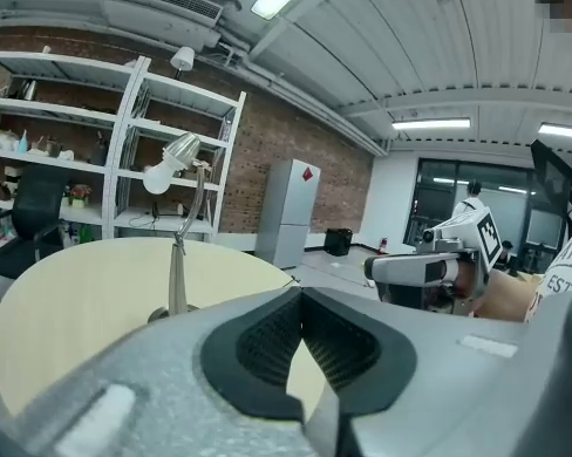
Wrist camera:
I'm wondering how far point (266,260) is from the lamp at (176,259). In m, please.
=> 2.14
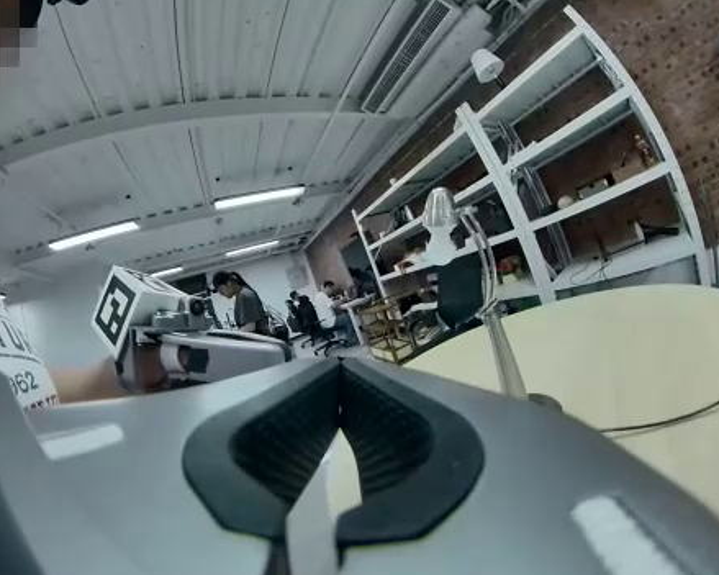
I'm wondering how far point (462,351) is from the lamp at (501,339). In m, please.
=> 0.52
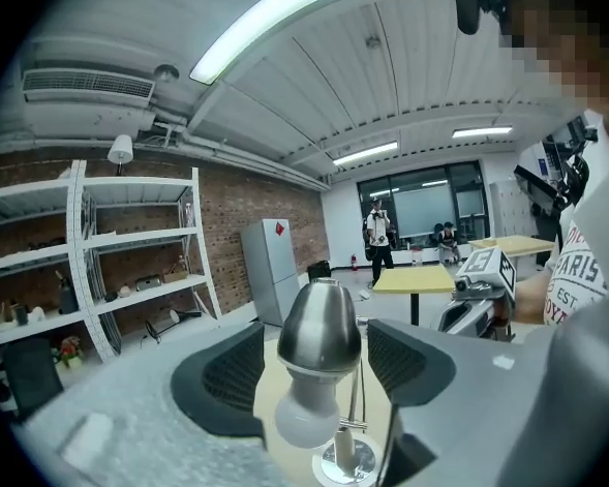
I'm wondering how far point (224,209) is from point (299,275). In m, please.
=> 2.02
